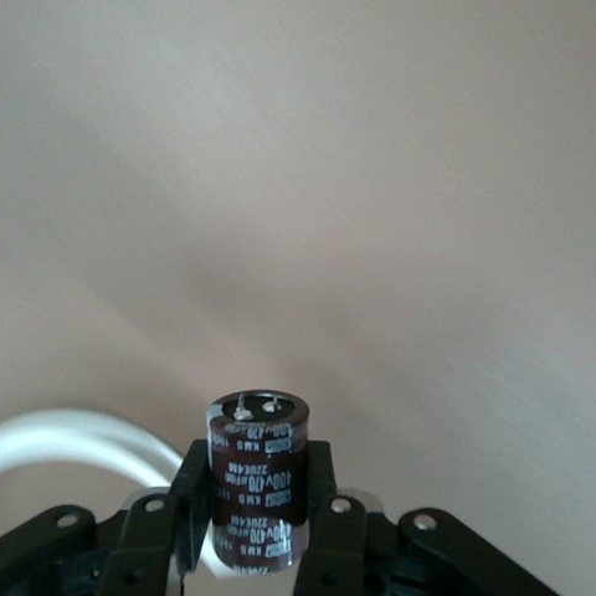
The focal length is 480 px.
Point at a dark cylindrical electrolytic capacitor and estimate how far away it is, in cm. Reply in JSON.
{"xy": [256, 427], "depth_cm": 13.5}
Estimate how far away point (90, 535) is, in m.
0.109
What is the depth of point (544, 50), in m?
0.203
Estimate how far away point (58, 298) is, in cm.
23.5
